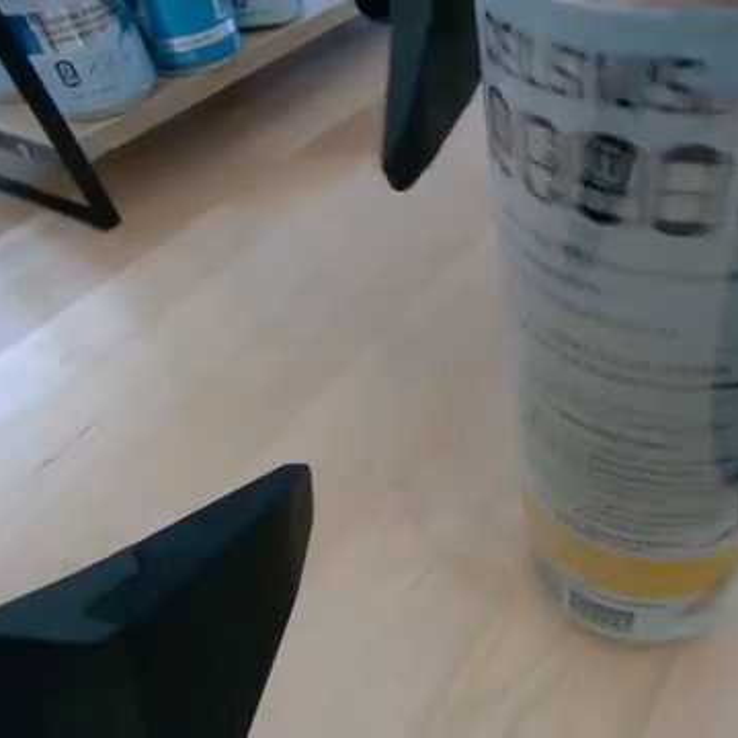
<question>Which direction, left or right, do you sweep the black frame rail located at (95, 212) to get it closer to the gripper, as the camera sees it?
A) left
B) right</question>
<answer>B) right</answer>
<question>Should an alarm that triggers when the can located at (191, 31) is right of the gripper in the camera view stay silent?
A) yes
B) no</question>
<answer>A) yes</answer>
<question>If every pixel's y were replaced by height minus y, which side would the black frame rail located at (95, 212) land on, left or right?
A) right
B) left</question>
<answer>B) left</answer>
